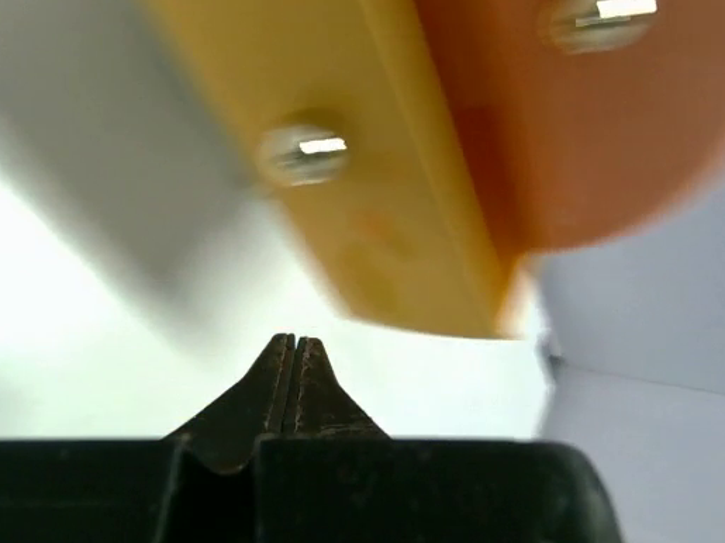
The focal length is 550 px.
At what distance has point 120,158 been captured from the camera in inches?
10.65

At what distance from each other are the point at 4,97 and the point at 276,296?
0.648ft

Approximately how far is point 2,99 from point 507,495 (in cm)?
26.4

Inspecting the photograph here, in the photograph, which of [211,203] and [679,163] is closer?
[679,163]

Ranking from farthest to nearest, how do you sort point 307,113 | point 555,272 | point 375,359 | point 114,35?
point 555,272
point 375,359
point 114,35
point 307,113

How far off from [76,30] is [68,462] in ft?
0.901

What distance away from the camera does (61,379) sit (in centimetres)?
25.0

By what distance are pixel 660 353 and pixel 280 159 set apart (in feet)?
2.755

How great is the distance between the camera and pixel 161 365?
298 mm

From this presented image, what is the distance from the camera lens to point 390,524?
3.0 cm

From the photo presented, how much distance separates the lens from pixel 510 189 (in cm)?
22.1

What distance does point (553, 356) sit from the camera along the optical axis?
0.972 meters

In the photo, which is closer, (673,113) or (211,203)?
(673,113)

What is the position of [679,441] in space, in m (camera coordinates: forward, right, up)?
(0.848, 0.469, -0.253)

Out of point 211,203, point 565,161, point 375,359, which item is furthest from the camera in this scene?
point 375,359

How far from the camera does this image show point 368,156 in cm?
17.6

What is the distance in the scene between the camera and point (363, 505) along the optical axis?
0.101ft

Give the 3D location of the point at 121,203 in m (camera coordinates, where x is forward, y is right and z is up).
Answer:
(0.272, -0.122, 0.035)

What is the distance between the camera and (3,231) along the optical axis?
8.88 inches

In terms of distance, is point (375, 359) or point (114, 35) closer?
point (114, 35)

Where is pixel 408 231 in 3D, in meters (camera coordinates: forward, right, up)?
(0.198, 0.016, 0.014)

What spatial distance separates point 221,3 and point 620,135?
5.19 inches

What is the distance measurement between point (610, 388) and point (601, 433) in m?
0.083
